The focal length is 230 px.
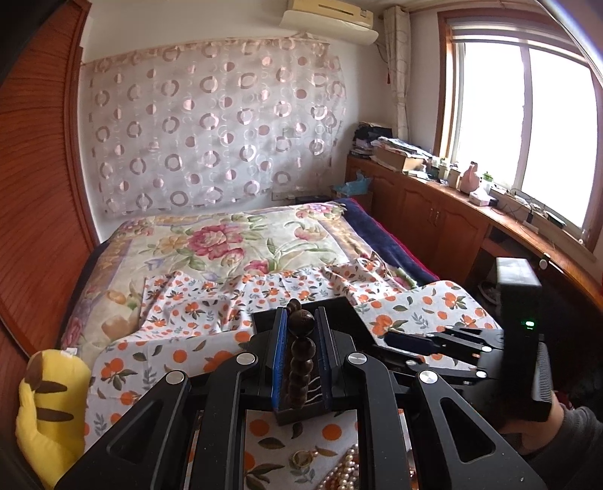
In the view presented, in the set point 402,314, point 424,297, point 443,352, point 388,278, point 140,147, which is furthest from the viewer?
point 140,147

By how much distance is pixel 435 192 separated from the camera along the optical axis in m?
1.30

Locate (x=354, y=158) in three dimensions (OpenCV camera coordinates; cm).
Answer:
(50.6, -92.8, 202.2)

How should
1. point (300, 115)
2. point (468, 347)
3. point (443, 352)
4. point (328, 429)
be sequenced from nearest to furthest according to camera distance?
point (468, 347)
point (443, 352)
point (328, 429)
point (300, 115)

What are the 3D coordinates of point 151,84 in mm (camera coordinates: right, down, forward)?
(-1174, -1348, 1141)

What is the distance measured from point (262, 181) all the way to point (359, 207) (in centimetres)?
98.4

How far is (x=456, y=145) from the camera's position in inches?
58.10

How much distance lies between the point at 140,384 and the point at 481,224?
1499mm

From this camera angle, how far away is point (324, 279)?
83.3 cm

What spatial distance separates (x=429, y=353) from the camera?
183 millimetres

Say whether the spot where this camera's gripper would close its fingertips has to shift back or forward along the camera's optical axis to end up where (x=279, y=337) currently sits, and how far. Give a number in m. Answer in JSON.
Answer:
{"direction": "back", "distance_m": 0.039}

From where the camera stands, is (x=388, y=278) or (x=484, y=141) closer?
(x=388, y=278)

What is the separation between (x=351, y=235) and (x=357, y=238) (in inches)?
1.52

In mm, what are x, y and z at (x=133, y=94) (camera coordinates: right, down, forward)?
(-1323, -1278, 1117)

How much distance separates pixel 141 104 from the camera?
1.20 metres

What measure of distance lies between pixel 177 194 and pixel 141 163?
440mm

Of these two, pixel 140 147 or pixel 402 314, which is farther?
pixel 140 147

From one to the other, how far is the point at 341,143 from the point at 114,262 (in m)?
2.06

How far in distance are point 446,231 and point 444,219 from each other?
7.5 centimetres

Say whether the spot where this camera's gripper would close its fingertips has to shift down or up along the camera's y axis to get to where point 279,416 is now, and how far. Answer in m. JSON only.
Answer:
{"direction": "down", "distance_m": 0.112}

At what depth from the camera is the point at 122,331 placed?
0.51m

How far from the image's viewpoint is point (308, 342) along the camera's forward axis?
0.375 ft

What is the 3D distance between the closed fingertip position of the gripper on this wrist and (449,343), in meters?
0.15

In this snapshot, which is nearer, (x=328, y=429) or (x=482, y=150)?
(x=328, y=429)

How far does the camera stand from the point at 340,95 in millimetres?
1739

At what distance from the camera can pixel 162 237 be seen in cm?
101.2

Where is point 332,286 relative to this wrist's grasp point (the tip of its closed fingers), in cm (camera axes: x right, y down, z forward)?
(10.8, 6.9, 65.9)
